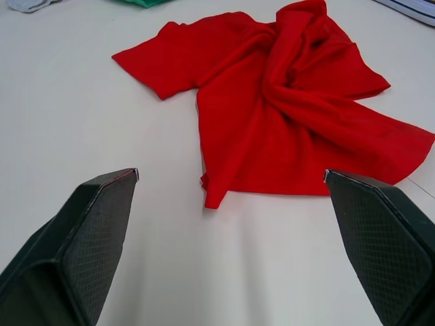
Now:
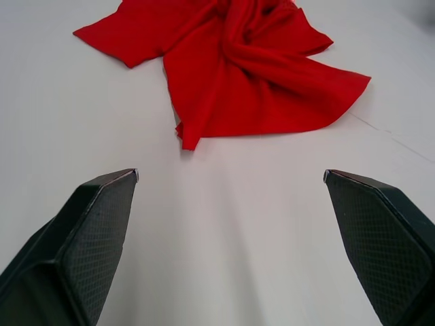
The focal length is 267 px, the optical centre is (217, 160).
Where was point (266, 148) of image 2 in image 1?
[300, 214]
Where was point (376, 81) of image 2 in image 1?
out of view
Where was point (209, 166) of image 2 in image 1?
[233, 229]
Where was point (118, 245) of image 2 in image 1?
on the gripper
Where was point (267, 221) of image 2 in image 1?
[293, 315]
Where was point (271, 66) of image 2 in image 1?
[315, 113]
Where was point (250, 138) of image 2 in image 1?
[283, 198]
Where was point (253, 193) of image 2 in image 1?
[280, 272]
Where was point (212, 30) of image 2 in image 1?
[253, 64]
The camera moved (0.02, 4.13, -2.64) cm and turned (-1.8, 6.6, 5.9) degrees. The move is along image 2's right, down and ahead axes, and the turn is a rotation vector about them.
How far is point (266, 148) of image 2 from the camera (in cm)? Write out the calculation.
In image 1: (300, 214)
Lens distortion: small
Without the rotation = (300, 214) rotated by (1.8, -6.6, -5.9) degrees = (271, 197)
Disparity in y = 197 - 148 = 49 px
Pixels from centre = 197 - 160 = 37 px
Depth = (focal length * move down - pixels from centre * move ahead) / disparity = (267 * 4.13 - 37 * (-2.64)) / 49 = (1102.71 - (-97.68)) / 49 = 1200.39 / 49 = 24.5 cm
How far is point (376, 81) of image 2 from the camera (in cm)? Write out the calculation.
In image 1: out of view, so can't triangulate
Estimated depth: about 30.3 cm
